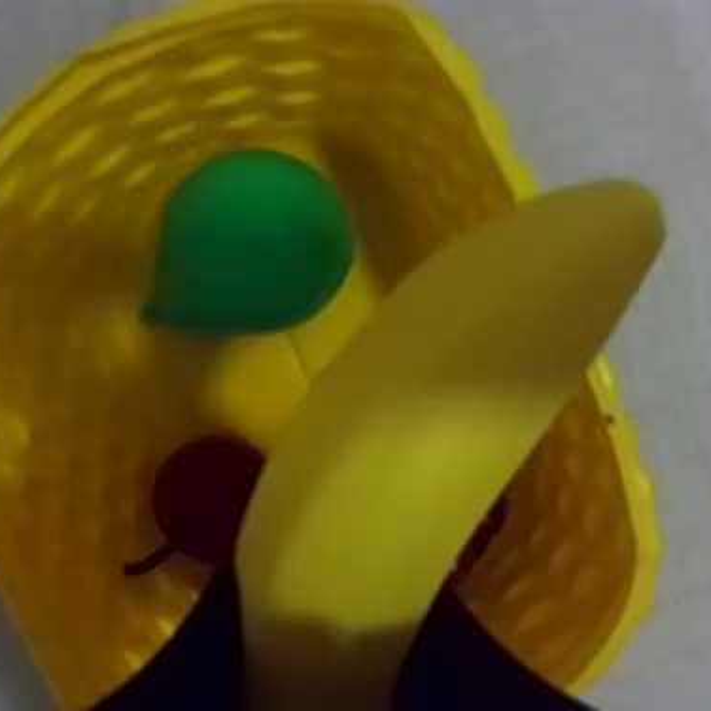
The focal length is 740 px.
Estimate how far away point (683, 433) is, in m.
0.279
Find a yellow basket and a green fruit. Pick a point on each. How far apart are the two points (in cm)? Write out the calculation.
Yellow basket: at (61, 390), depth ≈ 24.7 cm
Green fruit: at (256, 252), depth ≈ 23.1 cm
Gap across the image ≈ 8.3 cm
Depth gap = 24.7 − 23.1 = 1.6 cm
Straight-line distance = √(gap across the image² + depth gap²) = √(8.3² + 1.6²) = 8.5 cm
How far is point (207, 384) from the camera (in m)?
0.276
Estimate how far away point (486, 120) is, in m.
0.181
